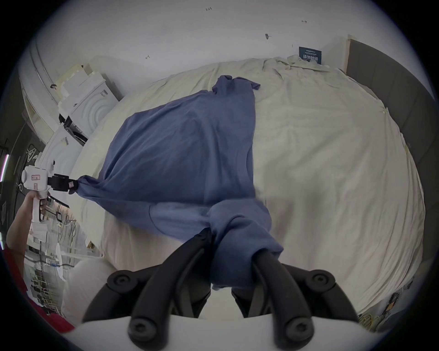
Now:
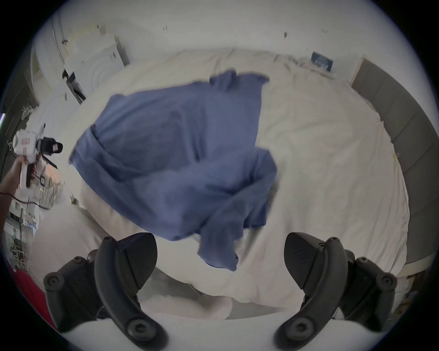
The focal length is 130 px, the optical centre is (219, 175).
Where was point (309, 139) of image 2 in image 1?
[318, 171]
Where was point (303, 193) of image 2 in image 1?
[313, 239]
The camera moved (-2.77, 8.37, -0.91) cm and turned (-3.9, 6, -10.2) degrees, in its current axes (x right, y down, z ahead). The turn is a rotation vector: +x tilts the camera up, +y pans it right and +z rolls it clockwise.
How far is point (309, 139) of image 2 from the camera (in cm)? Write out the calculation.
In image 1: (318, 171)
Lens distortion: too large to triangulate
Depth by eye: about 22.5 cm
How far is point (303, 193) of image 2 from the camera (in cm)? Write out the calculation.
In image 1: (313, 239)
Lens distortion: too large to triangulate
Depth by eye: about 18.4 cm
